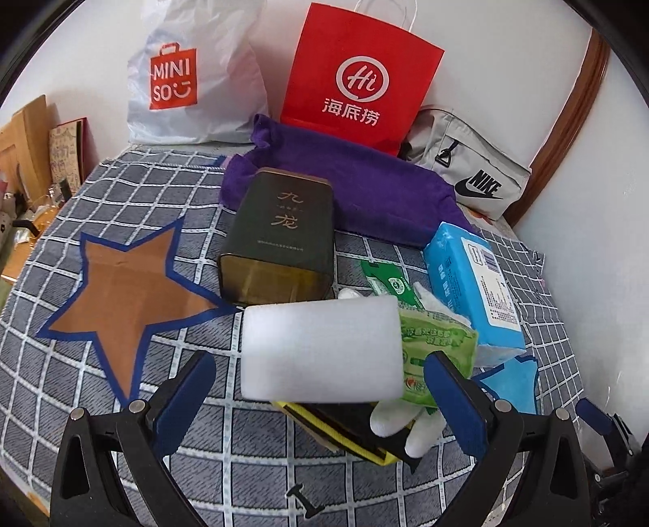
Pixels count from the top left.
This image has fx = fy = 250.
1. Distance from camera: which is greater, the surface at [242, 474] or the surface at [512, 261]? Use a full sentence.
Of the surface at [242, 474] and the surface at [512, 261], the more remote from the camera is the surface at [512, 261].
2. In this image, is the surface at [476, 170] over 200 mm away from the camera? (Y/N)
Y
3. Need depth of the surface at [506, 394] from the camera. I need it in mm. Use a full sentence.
The camera is separated from the surface at [506, 394] by 208 mm.
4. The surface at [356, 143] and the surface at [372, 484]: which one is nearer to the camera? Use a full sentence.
In this photo, of the surface at [356, 143] and the surface at [372, 484], the one closer to the camera is the surface at [372, 484].
